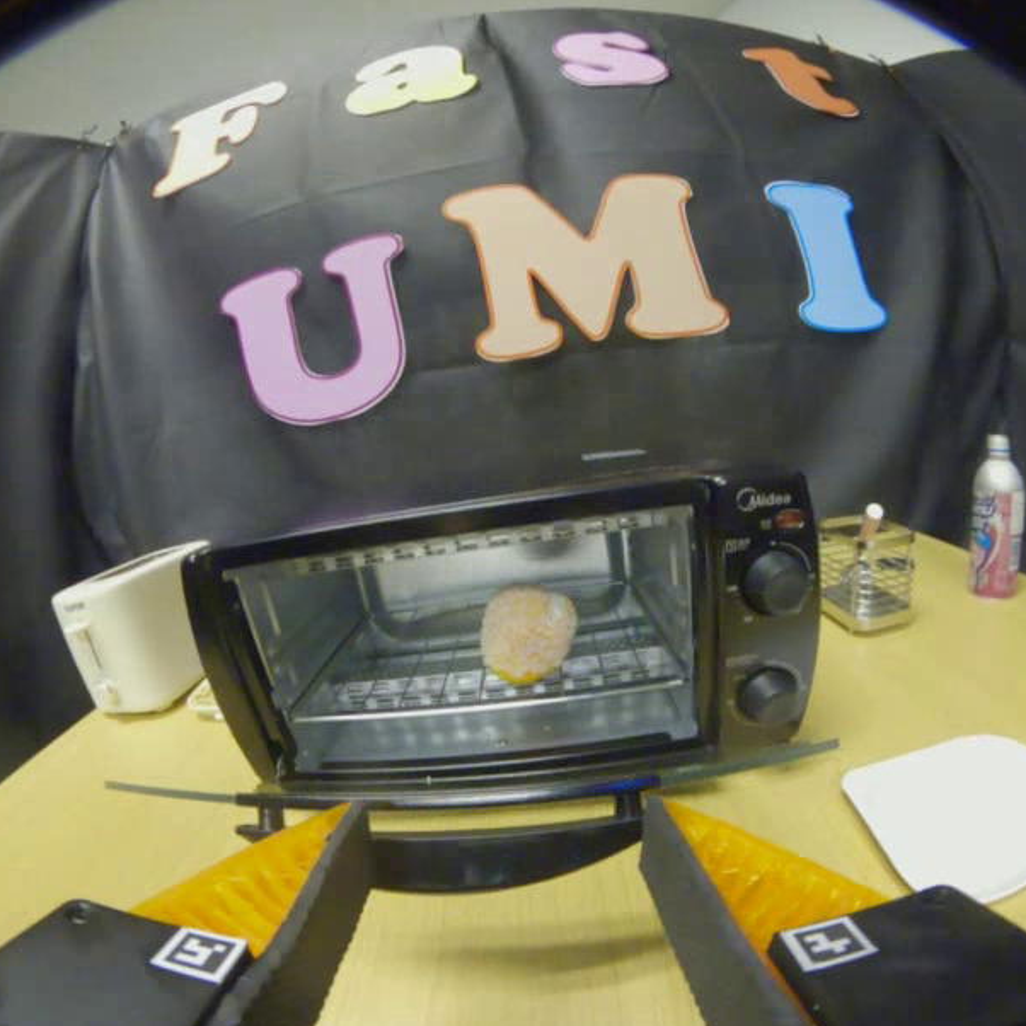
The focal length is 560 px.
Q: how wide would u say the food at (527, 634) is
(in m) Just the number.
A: 0.055
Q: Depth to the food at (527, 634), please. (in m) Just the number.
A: 0.321
